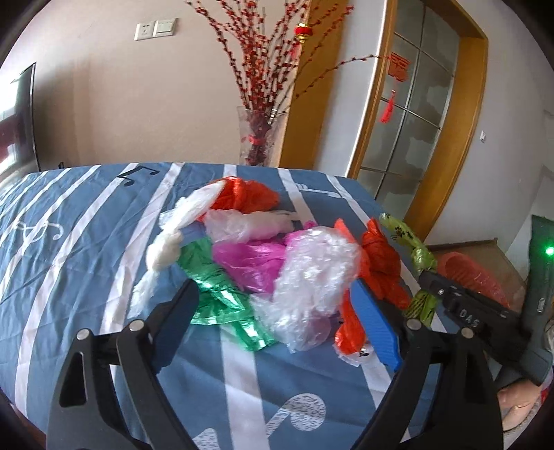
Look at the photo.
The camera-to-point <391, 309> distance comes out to 8 centimeters.
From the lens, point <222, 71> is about 65 centimeters away.
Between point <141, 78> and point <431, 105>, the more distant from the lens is point <431, 105>.
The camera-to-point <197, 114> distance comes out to 74 centimeters.
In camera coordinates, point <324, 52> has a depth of 63 centimeters.
